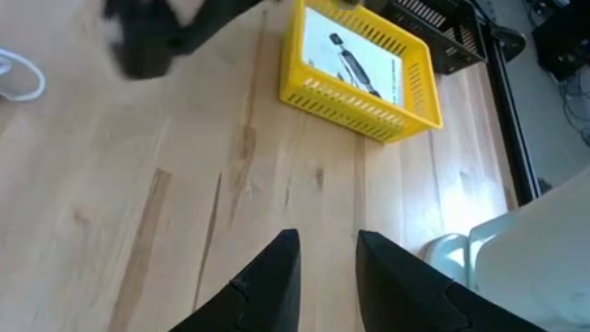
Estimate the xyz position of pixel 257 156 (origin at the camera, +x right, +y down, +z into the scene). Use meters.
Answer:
(-0.029, -0.007, 0.331)

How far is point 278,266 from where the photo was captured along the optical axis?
8.2 centimetres

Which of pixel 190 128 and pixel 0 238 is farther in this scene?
pixel 190 128

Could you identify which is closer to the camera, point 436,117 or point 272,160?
point 272,160

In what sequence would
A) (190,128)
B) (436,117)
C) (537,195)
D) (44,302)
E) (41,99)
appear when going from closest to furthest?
(44,302)
(41,99)
(190,128)
(436,117)
(537,195)

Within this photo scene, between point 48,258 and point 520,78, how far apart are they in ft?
10.471

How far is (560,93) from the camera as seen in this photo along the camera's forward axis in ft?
10.179

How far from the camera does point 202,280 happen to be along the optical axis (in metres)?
0.265

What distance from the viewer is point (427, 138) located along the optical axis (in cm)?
46.4

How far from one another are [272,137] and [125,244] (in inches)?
5.77

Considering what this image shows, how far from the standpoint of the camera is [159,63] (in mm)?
246

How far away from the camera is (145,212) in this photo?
0.266m

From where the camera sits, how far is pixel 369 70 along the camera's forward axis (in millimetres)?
395

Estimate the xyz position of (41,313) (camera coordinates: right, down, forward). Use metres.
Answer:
(-0.130, 0.075, 0.213)

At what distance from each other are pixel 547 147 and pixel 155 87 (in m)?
2.825

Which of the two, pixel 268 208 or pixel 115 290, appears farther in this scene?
pixel 268 208

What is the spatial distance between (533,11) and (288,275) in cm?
421.0

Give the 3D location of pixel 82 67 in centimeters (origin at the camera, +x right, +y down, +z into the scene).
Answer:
(-14.4, -6.7, 29.0)

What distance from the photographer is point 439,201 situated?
424mm

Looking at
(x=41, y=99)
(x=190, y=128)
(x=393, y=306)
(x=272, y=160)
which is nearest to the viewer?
(x=393, y=306)

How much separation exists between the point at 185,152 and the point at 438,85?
0.354 meters

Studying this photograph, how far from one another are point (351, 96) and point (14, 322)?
271 mm

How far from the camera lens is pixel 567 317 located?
27.5 cm
